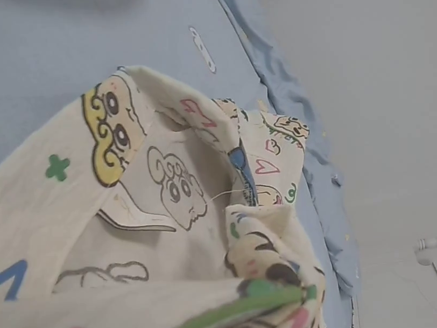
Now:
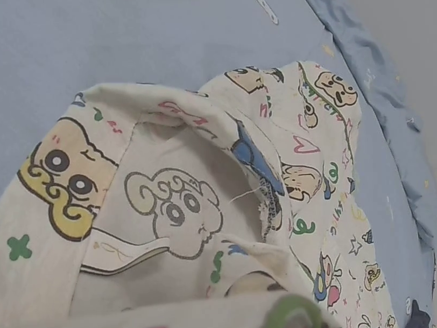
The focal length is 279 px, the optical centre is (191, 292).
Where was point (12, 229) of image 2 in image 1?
moved
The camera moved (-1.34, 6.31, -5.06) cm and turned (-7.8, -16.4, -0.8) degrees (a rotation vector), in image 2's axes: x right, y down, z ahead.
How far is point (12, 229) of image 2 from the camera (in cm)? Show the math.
In image 1: it moved, so can't triangulate
Estimated depth ~ 9.8 cm
